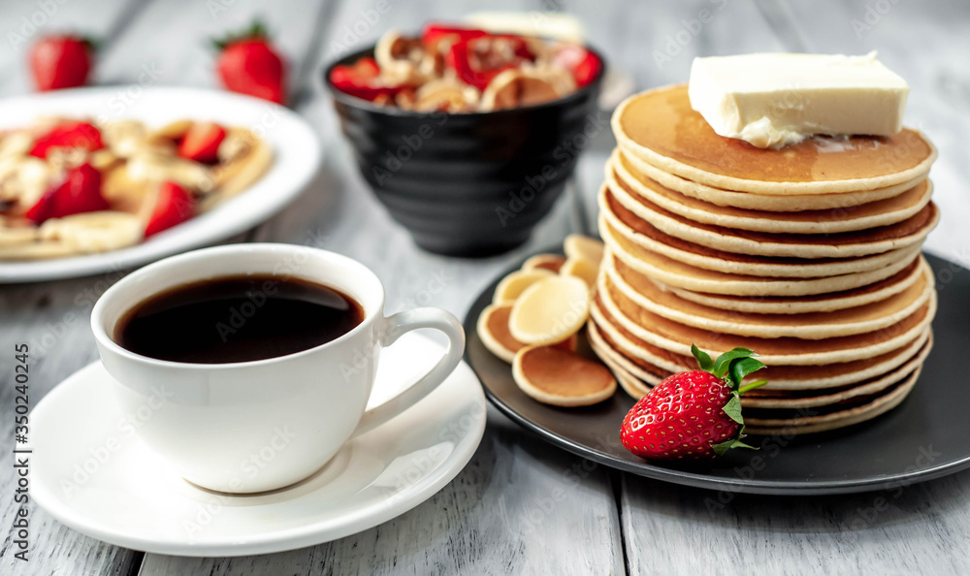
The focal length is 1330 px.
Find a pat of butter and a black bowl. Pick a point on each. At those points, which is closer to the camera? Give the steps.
Pat of butter: pixel (796, 97), depth ≈ 47.1 cm
Black bowl: pixel (468, 165), depth ≈ 60.9 cm
Comparison: 47.1 < 60.9
Answer: pat of butter
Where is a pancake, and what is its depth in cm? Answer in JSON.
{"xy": [773, 372], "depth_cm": 46.9}
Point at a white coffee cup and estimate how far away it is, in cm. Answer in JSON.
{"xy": [266, 392], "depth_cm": 41.6}
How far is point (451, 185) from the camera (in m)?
0.620
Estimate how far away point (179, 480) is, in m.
0.448
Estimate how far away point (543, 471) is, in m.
0.480
